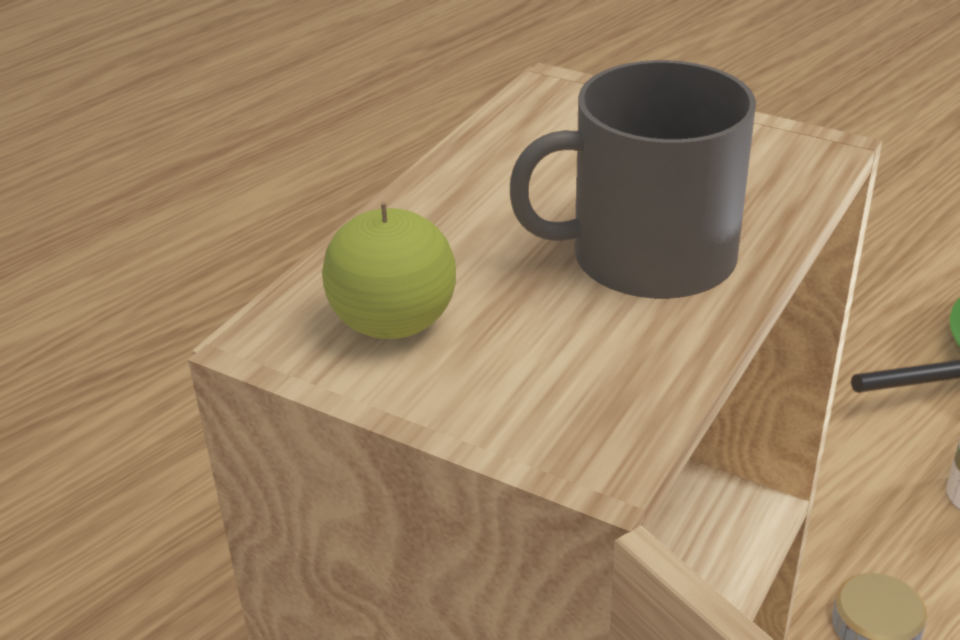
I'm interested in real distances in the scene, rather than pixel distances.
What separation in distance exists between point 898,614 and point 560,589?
748 mm

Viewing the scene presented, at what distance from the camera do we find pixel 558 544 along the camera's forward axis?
1.776 feet

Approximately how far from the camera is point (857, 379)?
141.3cm

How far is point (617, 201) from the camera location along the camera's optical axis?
61.4cm

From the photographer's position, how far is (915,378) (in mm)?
1434

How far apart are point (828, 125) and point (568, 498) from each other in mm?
1630

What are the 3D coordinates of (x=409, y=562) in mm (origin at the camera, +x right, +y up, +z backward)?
(-34, -118, -608)

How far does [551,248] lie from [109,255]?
1.237m

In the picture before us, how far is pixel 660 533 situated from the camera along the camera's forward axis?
0.911m

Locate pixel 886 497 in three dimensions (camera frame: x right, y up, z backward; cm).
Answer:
(44.2, -19.3, -136.2)

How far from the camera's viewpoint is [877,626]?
118.2 cm

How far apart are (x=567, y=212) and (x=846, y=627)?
67.1 cm

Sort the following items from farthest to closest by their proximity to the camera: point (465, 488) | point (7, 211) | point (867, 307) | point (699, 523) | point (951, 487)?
point (7, 211), point (867, 307), point (951, 487), point (699, 523), point (465, 488)

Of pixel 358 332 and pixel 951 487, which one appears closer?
pixel 358 332

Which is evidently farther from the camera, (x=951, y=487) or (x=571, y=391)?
(x=951, y=487)

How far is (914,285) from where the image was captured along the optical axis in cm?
167.0

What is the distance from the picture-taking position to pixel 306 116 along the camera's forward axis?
2.094m

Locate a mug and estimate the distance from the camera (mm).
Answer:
[652,187], 601 mm
